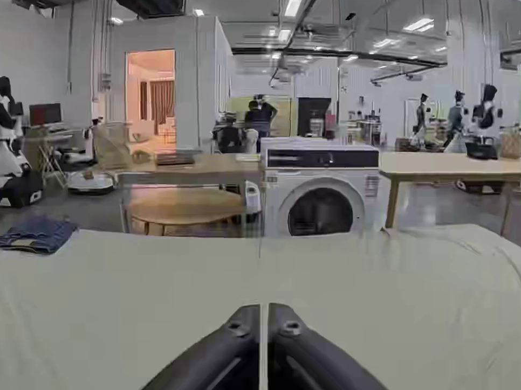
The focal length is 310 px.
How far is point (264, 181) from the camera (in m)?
1.485
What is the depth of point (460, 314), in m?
0.570
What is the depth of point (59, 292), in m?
0.640
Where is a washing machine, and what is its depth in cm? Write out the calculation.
Pixel: (321, 186)
Endpoints: (264, 187), (379, 184)
Span in pixels = sqrt((379 - 264)^2 + (187 - 184)^2) = 115 px
Actual span: about 58.3 cm
Distance = focal length * actual span / span in pixels = 310 * 58.3 / 115 = 157.2 cm
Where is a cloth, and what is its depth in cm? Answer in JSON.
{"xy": [40, 235], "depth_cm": 88.5}
